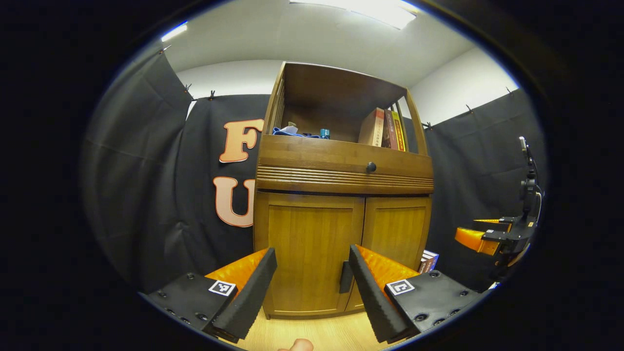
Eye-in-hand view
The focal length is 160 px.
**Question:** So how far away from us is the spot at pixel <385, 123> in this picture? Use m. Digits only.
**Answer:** 0.626

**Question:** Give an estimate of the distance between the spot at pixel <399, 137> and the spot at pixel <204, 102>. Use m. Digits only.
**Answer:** 1.348

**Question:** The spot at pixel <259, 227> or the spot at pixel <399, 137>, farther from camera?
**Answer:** spot at pixel <399, 137>

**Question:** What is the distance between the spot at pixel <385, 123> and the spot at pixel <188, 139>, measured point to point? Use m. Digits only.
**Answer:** 1.157

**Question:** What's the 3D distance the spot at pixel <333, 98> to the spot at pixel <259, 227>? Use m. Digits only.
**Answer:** 0.770

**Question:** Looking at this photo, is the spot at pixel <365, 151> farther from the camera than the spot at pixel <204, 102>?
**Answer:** no

